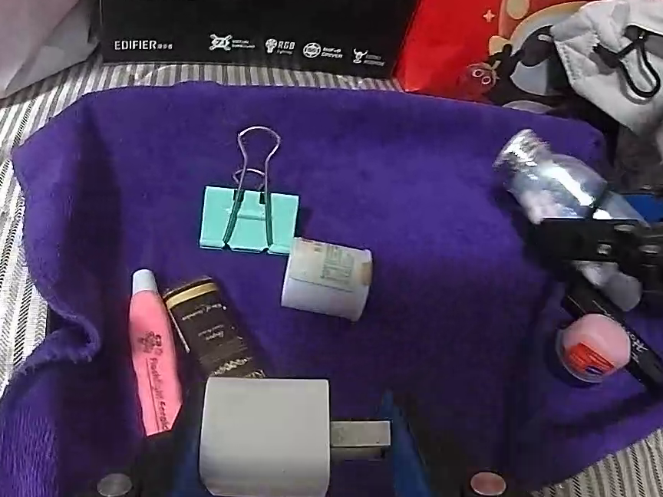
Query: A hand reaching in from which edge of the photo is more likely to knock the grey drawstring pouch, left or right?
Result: right
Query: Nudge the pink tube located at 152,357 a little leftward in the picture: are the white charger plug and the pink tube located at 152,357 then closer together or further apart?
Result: further apart
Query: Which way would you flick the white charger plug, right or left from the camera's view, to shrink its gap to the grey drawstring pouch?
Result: right
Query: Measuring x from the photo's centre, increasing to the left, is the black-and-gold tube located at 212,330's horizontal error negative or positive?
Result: positive
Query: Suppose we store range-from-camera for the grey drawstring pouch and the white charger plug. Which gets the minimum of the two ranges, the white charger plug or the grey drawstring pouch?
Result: the white charger plug
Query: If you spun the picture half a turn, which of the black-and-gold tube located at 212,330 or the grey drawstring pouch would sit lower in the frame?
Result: the grey drawstring pouch
